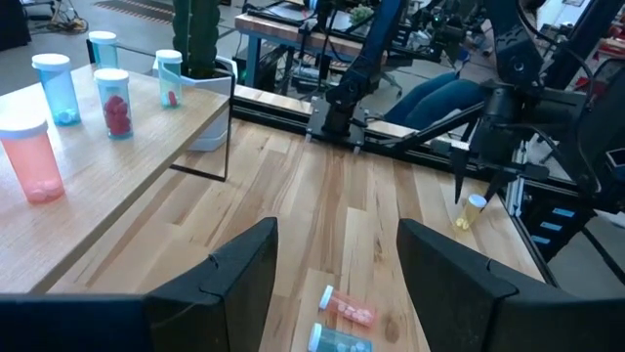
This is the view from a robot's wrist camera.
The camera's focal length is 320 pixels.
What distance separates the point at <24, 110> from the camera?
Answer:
0.31 metres.
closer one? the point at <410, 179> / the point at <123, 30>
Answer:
The point at <410, 179>.
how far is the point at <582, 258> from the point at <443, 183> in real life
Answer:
2.05 metres.
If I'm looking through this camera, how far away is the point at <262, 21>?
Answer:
1.59 metres.
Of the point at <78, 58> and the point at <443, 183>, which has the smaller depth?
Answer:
The point at <443, 183>.
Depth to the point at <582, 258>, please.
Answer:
2.01 metres.
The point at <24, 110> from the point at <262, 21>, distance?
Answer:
1.47 metres.
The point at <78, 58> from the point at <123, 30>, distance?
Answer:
0.86 metres.
